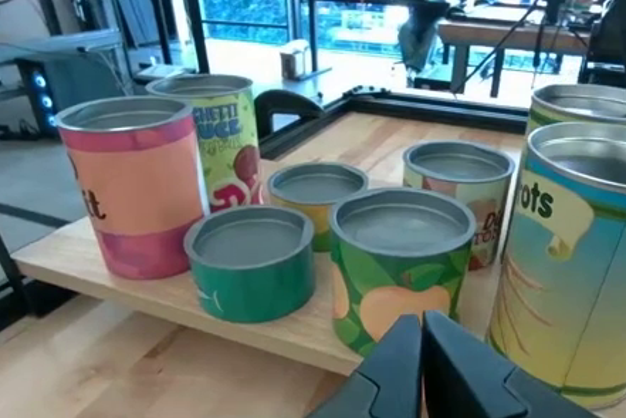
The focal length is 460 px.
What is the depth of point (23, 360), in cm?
26.3
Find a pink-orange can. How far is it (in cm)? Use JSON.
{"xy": [132, 184], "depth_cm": 22.7}
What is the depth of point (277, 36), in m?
4.20
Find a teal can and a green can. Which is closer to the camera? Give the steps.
Teal can: pixel (251, 262), depth ~ 22.9 cm
Green can: pixel (401, 269), depth ~ 18.1 cm
Comparison: 18.1 < 22.9
Closer: green can
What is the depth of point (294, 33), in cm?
406.0
